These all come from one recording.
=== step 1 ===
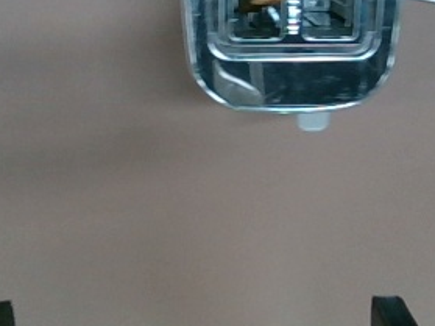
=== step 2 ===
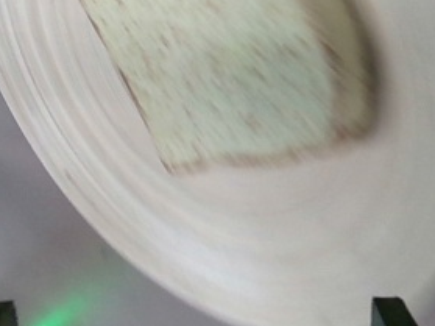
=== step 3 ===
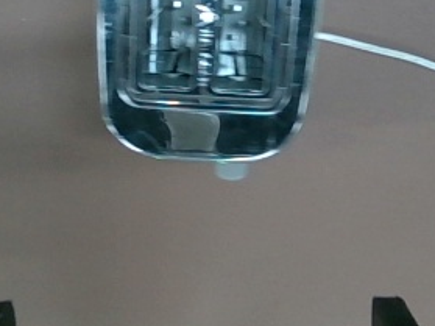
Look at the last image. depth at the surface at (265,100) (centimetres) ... 43.2
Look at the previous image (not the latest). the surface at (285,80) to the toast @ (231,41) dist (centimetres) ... 2.9
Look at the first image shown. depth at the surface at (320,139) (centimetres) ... 63.4
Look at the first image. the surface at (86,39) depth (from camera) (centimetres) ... 59.3
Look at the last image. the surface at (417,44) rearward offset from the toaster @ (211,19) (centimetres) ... 17.8
